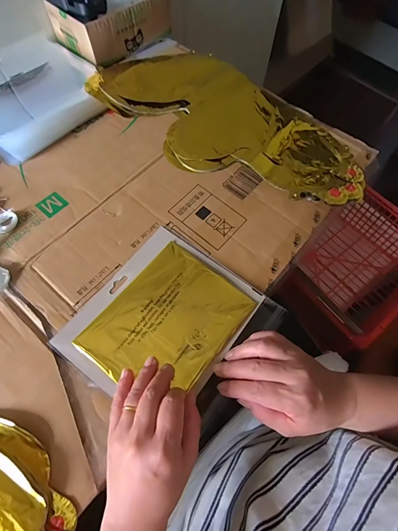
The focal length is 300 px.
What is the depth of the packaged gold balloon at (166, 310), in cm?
35.3
